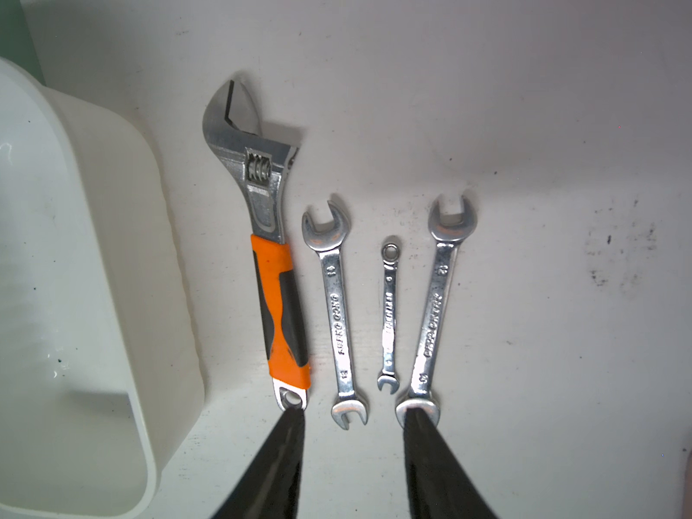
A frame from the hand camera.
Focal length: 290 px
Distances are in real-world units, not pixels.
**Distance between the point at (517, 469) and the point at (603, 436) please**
5.7cm.

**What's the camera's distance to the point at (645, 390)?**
17.7cm.

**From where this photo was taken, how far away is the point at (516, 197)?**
16.4cm.

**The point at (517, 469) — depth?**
20.1cm.

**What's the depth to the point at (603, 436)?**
18.7cm.

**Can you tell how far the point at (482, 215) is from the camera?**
16.9cm.

